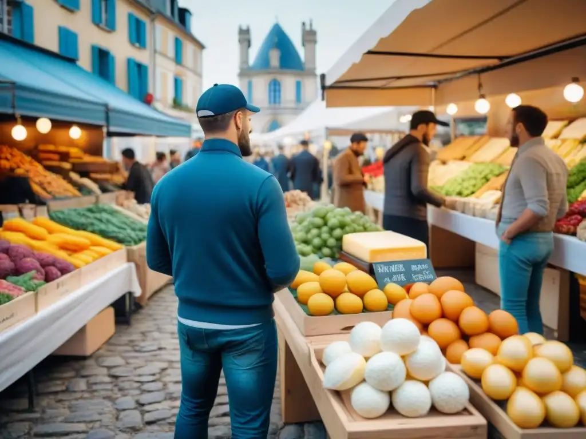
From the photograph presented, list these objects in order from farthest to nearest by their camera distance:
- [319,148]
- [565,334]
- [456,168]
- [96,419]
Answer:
[319,148], [456,168], [565,334], [96,419]

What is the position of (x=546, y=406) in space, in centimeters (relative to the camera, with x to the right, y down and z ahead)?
(84, 62, 193)

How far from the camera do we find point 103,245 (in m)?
5.73

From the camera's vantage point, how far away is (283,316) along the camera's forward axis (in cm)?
333

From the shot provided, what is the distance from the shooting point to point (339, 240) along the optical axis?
402cm

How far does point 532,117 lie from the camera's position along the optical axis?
3.93 metres

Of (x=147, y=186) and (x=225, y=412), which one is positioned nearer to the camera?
(x=225, y=412)

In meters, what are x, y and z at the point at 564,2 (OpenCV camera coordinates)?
(1.82, -1.46, 3.87)

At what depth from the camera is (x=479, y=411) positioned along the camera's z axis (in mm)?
2115

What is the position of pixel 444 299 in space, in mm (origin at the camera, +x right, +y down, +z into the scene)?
(684, 363, 2615)

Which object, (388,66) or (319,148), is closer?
(388,66)

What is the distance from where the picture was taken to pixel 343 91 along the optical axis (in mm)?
7621

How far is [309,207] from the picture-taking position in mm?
8164

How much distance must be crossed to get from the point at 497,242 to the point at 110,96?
6.30 metres

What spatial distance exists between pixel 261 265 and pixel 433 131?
361cm

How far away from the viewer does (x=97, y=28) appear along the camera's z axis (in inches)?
706

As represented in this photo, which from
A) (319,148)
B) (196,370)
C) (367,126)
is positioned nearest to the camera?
(196,370)

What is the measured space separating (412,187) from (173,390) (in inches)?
108

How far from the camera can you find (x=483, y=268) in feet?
23.2

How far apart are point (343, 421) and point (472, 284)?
19.0ft

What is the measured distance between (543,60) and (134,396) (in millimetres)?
5589

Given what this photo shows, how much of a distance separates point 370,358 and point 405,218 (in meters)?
3.53

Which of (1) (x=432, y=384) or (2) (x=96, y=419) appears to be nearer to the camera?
(1) (x=432, y=384)
